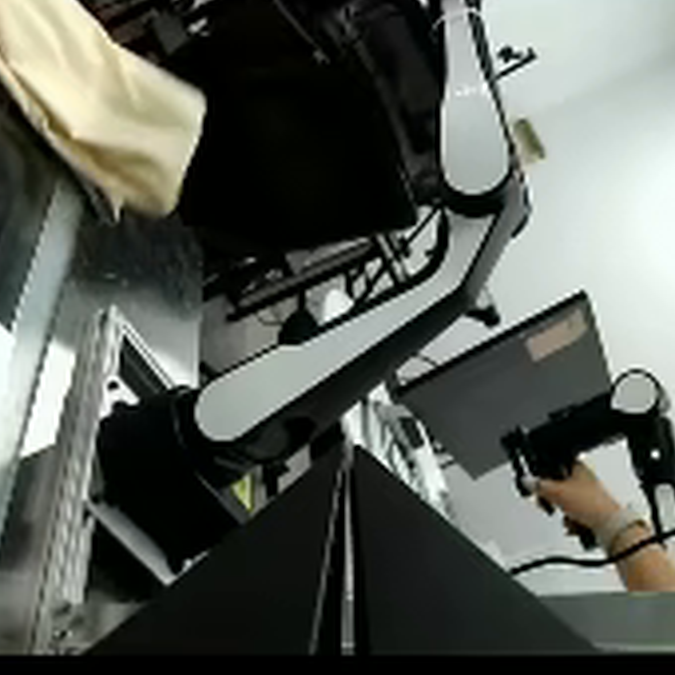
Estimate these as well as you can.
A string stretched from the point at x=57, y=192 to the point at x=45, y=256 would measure 4.1 inches.
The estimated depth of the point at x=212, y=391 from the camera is 29.3 inches.
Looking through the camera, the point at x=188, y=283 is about 47.3 inches away.
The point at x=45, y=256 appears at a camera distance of 33.5 inches.
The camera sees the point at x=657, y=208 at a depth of 195.5 inches.
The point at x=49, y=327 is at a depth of 31.9 inches.
